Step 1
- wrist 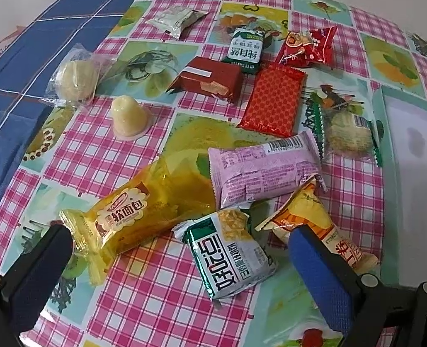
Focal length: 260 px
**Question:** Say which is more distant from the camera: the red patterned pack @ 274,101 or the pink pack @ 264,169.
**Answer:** the red patterned pack

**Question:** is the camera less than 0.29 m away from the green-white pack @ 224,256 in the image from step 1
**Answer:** Yes

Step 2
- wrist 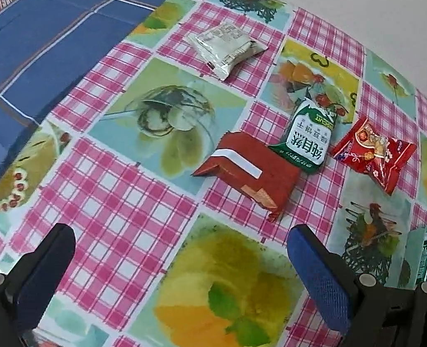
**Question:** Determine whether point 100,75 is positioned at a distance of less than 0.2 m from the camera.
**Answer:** No

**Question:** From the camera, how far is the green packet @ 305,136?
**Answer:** Roughly 0.223 m from the viewpoint.

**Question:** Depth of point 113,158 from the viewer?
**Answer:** It's about 0.210 m away.

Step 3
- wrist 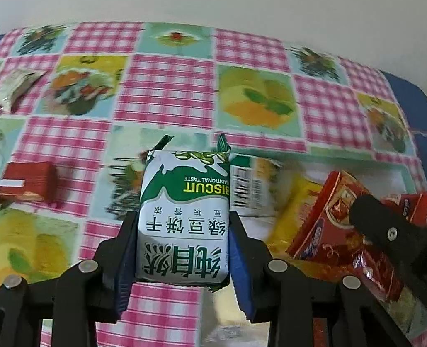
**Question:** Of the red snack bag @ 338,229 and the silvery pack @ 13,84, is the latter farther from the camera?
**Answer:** Yes

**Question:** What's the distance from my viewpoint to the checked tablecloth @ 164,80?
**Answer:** 0.326 m.

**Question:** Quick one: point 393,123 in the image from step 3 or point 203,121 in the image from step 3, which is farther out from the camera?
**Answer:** I think point 393,123 in the image from step 3.

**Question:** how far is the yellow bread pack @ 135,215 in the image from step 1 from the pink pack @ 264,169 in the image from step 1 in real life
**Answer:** Around 0.107 m, point to point.

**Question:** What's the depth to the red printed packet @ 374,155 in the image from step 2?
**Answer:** Close to 0.217 m.

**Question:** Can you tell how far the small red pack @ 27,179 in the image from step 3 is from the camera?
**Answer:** Maybe 0.214 m.

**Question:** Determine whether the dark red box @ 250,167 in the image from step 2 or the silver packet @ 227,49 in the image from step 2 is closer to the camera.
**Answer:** The dark red box is closer to the camera.

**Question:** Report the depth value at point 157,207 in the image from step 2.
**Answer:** 0.203 m.

